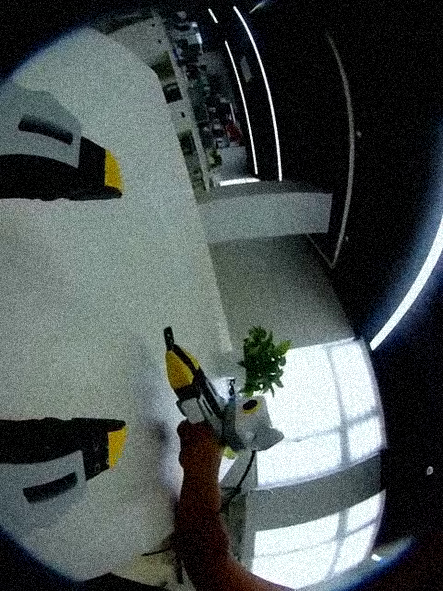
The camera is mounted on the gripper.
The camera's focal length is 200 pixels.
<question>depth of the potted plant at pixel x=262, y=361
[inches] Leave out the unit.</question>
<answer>33.9</answer>
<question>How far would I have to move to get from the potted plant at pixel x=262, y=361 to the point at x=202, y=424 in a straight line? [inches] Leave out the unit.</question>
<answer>27.7</answer>
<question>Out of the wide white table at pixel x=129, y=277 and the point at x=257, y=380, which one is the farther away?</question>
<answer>point at x=257, y=380</answer>
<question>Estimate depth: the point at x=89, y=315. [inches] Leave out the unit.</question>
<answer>6.4</answer>
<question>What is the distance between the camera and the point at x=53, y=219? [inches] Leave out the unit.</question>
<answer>4.5</answer>
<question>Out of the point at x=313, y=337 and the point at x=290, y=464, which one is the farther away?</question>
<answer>point at x=313, y=337</answer>
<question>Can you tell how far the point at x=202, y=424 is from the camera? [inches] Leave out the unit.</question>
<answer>8.5</answer>
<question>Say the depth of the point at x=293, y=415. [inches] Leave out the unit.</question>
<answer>74.7</answer>
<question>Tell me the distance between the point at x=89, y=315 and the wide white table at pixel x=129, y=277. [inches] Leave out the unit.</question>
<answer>3.8</answer>
